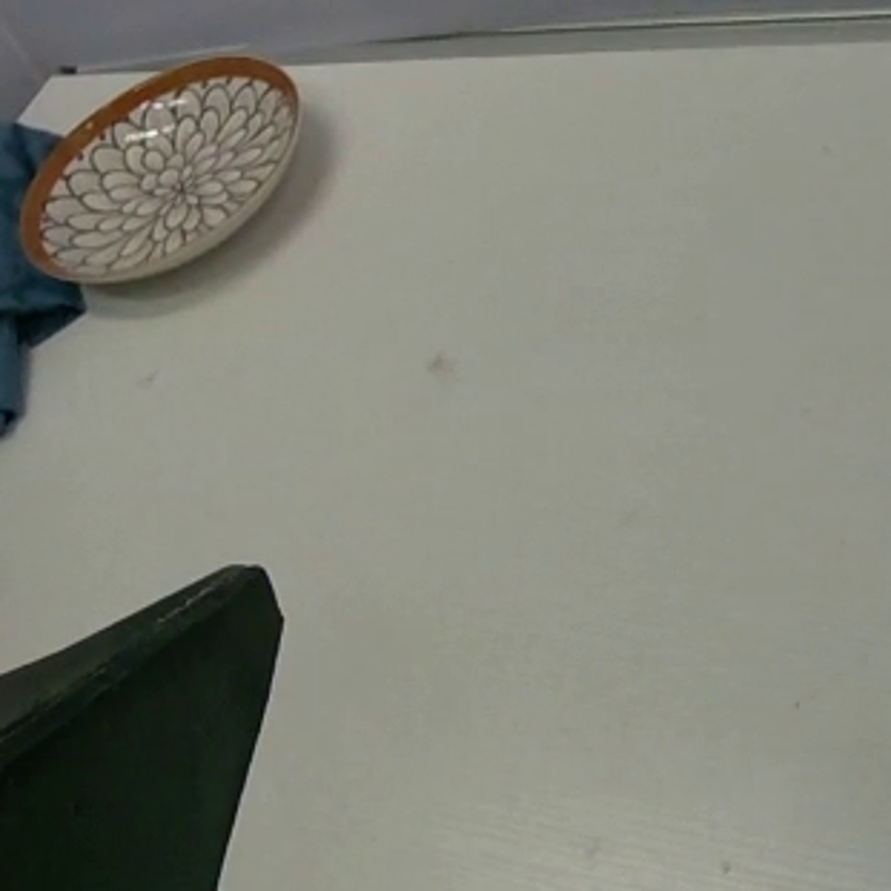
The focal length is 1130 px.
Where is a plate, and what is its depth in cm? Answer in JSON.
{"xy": [159, 170], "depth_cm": 78.1}
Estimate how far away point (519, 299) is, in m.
0.616
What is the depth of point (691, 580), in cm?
48.9
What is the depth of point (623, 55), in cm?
71.5
